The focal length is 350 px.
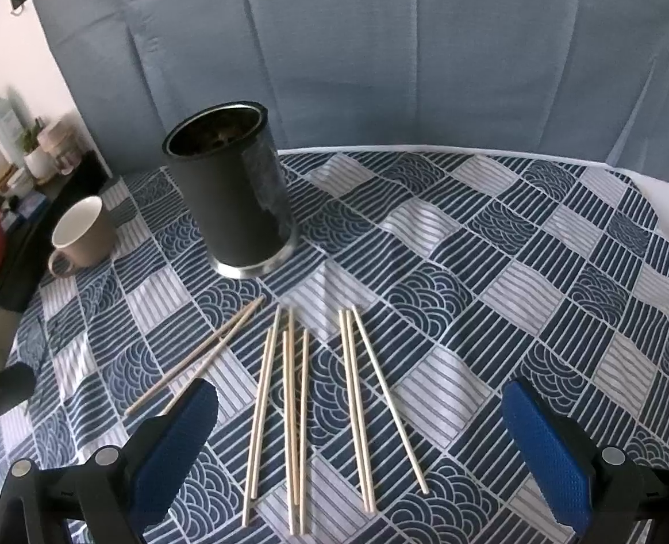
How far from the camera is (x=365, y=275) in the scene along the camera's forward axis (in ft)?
1.264

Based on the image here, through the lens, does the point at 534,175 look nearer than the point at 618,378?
No

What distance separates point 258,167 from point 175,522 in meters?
0.342

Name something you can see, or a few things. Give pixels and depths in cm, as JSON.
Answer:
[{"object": "chopsticks", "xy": [293, 406], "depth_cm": 30.1}, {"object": "holder", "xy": [233, 199], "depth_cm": 32.3}]

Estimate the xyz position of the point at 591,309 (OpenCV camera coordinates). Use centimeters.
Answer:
(28.9, 4.0, 32.2)

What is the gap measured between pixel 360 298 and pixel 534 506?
0.268 metres

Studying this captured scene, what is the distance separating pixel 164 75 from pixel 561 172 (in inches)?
24.88

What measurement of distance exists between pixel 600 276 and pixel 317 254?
0.351 meters

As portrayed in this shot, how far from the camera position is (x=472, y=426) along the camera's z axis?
27.2cm

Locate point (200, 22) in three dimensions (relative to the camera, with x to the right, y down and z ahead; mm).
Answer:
(-188, -341, 372)

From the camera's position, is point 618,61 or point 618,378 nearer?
point 618,378

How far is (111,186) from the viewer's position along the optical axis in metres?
0.585

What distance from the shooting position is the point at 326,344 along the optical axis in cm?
33.7

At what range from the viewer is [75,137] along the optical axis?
0.510 m

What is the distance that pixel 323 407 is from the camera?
30.2 cm

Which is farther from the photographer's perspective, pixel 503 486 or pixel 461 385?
pixel 461 385

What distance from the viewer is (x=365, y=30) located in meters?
0.374

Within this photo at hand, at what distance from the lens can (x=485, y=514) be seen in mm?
222
